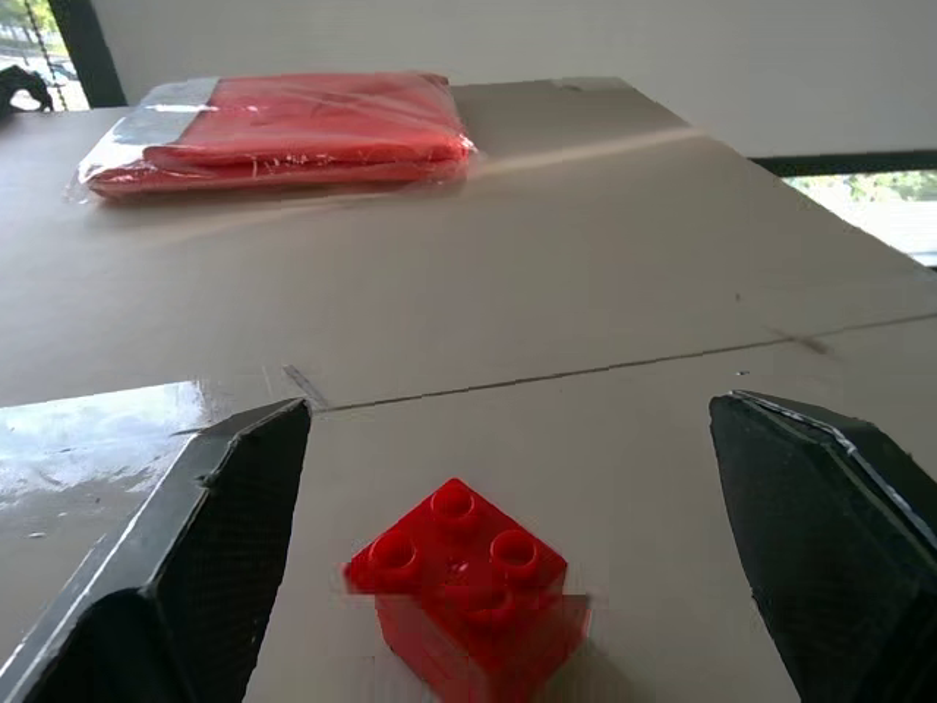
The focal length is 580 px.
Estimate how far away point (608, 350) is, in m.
0.220
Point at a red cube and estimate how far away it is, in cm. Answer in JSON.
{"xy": [476, 614], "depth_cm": 10.8}
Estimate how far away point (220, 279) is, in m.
0.271
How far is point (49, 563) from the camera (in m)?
0.151
